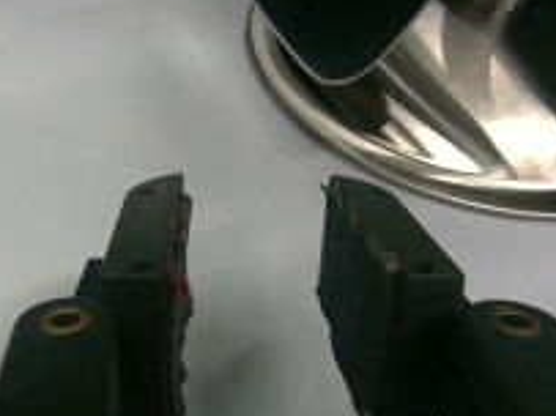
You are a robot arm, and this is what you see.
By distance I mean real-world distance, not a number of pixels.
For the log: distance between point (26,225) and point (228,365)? Point (228,365) lies at a distance from point (26,225) of about 6.0 centimetres.
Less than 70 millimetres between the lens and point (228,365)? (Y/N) N
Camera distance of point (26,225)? The range from the camera to point (26,225) is 13.8 centimetres.
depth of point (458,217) From the lens, point (458,217) is about 15.8 centimetres away.
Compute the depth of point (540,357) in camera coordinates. The distance between the lens and point (540,357) is 6.8 centimetres.
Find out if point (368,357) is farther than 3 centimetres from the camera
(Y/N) Y
